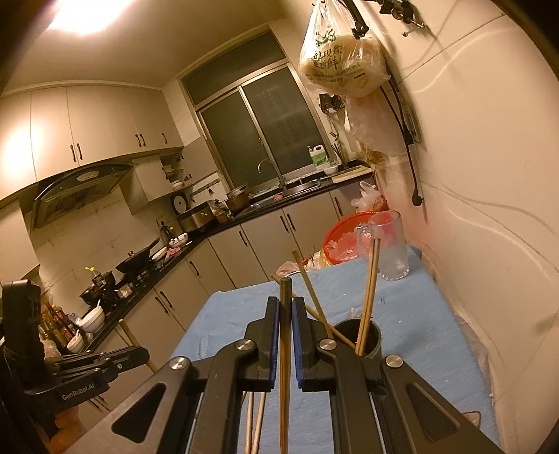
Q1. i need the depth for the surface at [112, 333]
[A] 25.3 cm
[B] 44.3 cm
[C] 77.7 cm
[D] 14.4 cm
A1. [C]

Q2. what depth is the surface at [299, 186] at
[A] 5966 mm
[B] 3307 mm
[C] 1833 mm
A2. [C]

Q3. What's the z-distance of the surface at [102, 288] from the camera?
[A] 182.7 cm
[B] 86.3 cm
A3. [B]

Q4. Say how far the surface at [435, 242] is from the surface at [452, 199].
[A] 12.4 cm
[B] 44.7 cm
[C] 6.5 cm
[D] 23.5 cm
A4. [D]

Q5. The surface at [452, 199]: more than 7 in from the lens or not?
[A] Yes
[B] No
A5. [A]

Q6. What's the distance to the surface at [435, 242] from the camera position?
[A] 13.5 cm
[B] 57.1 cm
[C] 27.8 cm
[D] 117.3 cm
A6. [B]

